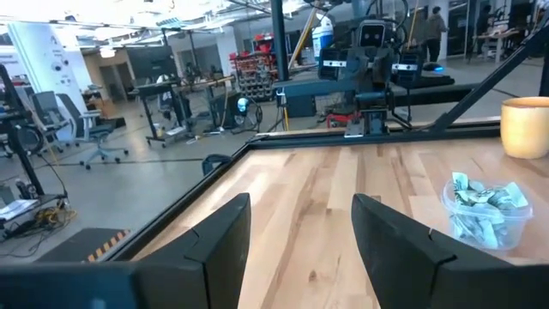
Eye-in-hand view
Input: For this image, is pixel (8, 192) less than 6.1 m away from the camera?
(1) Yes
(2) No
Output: 1
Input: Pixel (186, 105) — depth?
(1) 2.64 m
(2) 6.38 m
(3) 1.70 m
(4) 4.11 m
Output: 4
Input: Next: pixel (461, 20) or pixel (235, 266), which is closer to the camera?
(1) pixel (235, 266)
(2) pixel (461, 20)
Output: 1
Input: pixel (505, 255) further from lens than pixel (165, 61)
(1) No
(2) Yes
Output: 1
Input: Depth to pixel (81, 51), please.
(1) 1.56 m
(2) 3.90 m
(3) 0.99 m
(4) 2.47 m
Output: 2
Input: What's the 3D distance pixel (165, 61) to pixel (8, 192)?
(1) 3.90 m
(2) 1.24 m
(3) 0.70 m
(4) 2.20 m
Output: 4
